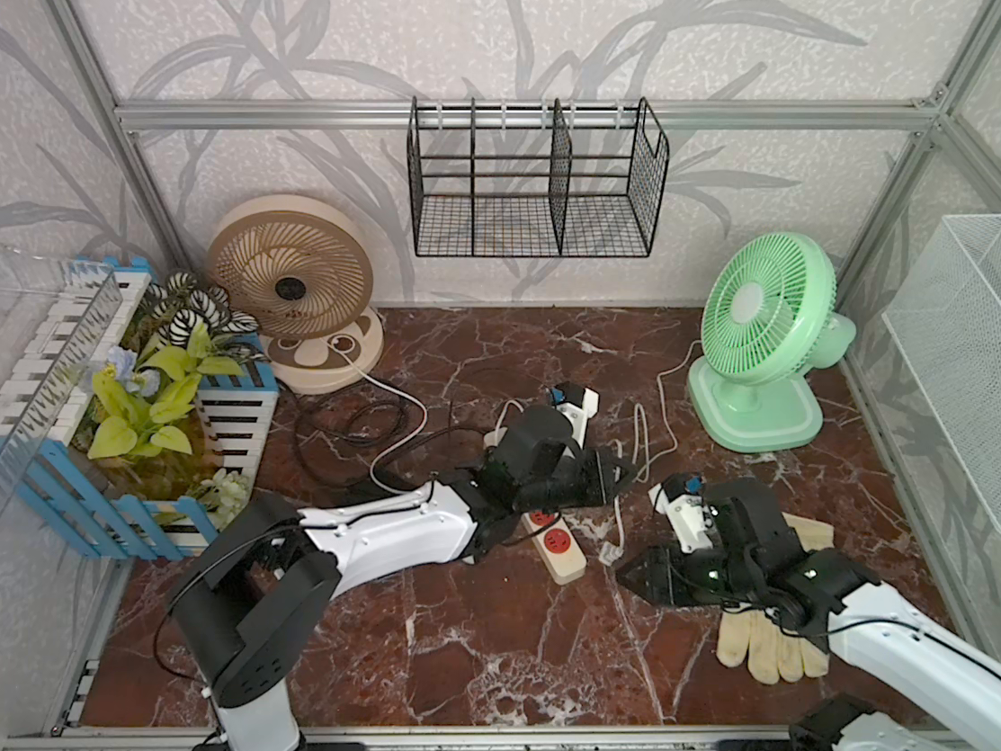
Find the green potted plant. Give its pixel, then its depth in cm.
(157, 439), 75.1 cm
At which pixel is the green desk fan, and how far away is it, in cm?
(773, 317), 85.7 cm
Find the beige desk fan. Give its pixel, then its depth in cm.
(297, 271), 93.8 cm
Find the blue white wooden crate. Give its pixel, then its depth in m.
(123, 424), 0.756 m
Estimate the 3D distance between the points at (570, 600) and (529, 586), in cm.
5.8
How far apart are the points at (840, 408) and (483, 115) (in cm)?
74.4
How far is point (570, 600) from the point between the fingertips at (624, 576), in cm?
10.5
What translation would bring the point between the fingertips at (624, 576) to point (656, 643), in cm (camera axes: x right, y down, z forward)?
4.9, 9.8, 3.5
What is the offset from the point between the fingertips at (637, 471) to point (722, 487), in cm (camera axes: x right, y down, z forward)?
6.2, -0.4, -12.7
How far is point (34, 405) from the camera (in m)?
0.65
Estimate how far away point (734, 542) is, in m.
0.67
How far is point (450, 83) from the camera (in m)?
0.95
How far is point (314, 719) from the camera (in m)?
0.79
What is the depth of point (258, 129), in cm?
100.1
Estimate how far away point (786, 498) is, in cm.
98.7
